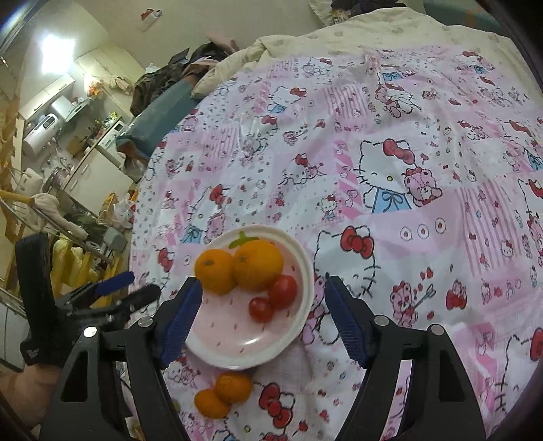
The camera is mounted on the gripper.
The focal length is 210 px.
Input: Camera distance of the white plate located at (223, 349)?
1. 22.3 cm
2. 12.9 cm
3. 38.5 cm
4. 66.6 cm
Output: 1. 22.3 cm
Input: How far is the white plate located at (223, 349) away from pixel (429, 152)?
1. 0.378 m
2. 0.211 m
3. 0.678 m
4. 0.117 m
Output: 1. 0.378 m
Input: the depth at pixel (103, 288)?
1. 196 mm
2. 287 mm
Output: 1. 196 mm
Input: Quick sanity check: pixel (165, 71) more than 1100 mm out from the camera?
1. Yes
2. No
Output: 2. No
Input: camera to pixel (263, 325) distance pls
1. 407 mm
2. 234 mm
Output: 2. 234 mm
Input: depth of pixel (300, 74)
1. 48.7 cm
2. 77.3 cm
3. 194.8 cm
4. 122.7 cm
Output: 1. 48.7 cm
